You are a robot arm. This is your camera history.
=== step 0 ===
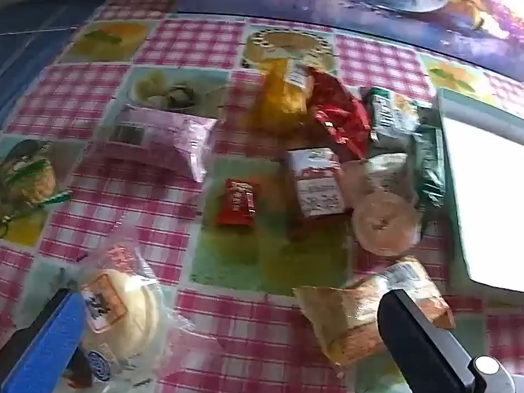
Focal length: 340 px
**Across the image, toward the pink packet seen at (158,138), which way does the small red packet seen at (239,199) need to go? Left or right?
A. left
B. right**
A

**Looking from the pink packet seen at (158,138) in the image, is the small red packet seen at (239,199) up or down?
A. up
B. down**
B

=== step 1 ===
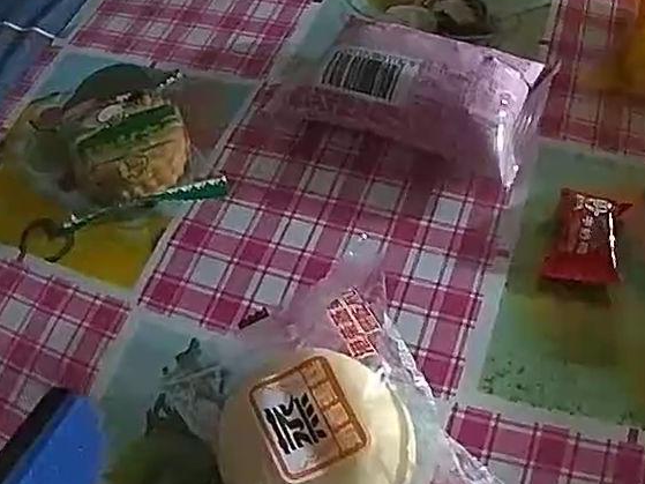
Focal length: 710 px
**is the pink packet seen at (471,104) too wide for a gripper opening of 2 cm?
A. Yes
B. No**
A

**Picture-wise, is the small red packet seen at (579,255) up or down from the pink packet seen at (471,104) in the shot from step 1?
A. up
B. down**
B

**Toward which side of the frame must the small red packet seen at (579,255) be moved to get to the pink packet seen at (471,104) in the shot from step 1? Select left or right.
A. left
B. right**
A

